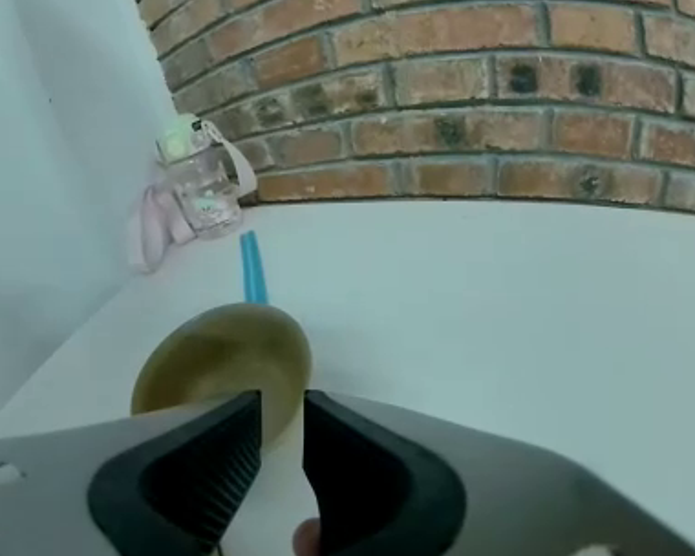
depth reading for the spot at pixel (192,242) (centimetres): 39.4
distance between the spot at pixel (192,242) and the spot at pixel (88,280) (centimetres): 17.5
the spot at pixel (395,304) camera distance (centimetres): 24.3
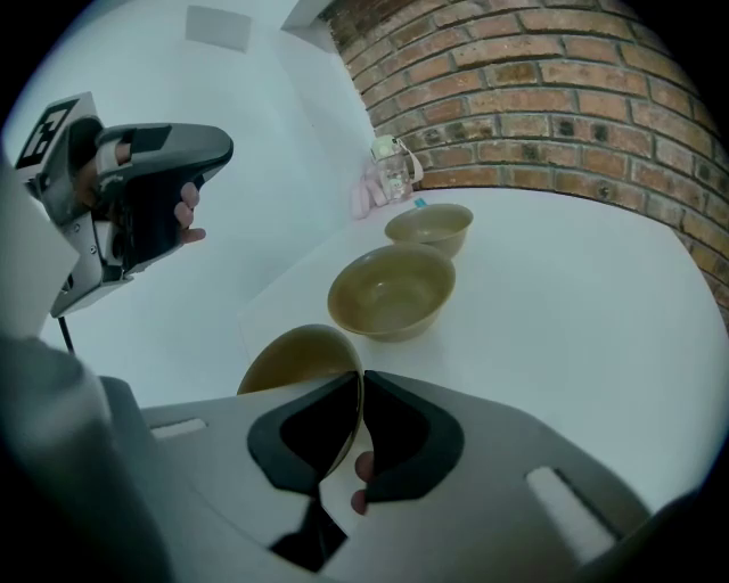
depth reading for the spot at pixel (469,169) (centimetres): 35.1
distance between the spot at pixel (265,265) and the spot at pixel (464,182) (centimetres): 58.4
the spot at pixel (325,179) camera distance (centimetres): 42.7
